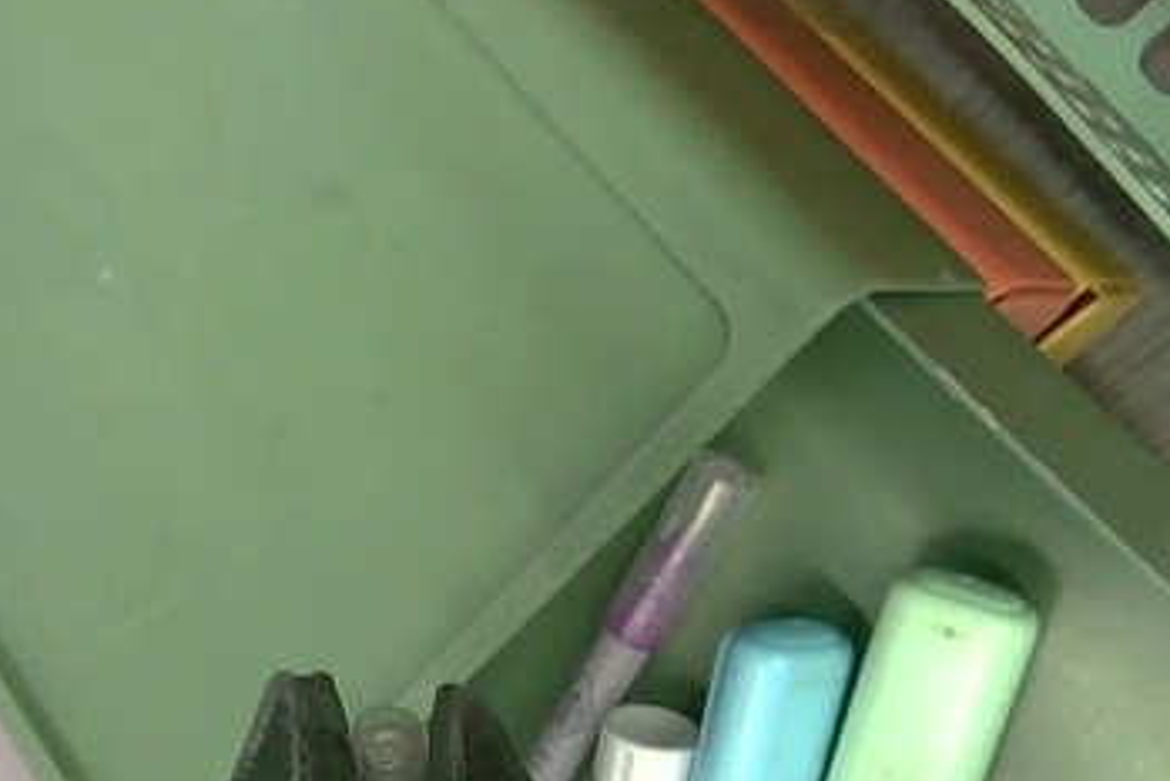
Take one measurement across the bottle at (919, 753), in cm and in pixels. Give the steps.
Physical size ~ 2.3 cm
Opposite edges: (846, 729), (986, 776)
Apparent size = sqrt((986 - 846)**2 + (776 - 729)**2) = 148 px
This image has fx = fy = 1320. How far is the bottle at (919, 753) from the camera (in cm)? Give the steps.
Distance = focal length * physical size / apparent size = 1320 * 2.3 / 148 = 20.5 cm
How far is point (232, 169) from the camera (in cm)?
21.1
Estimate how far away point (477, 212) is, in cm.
18.4
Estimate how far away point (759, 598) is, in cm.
24.1
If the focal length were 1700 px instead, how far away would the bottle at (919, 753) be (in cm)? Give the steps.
Distance = focal length * physical size / apparent size = 1700 * 2.3 / 148 = 26.4 cm
